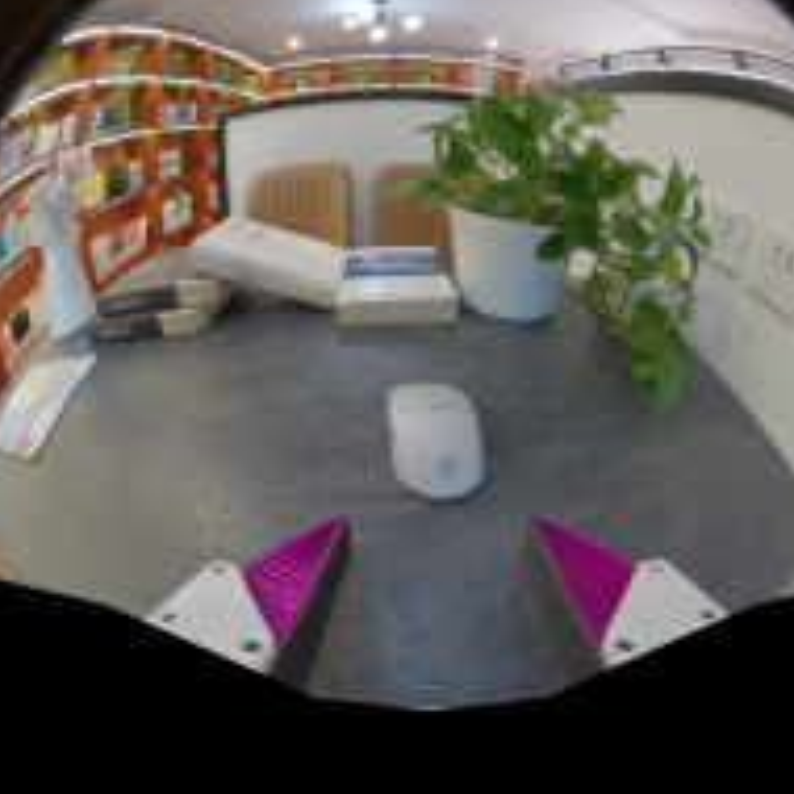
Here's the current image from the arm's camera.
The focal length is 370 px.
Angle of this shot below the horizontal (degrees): 39 degrees
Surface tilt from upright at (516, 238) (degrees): 13 degrees
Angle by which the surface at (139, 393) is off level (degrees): 0 degrees
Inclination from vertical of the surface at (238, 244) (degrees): 68 degrees
